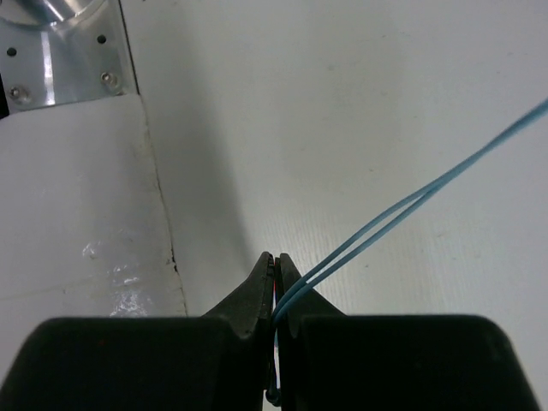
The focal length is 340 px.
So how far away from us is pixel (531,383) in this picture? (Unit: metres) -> roughly 0.280 m
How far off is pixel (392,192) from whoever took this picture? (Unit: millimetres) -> roughly 268 mm
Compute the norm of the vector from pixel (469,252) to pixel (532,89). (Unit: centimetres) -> roughly 14.9 cm
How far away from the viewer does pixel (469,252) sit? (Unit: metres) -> roughly 0.275 m
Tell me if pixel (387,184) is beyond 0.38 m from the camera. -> no
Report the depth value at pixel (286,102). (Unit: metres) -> roughly 0.259 m
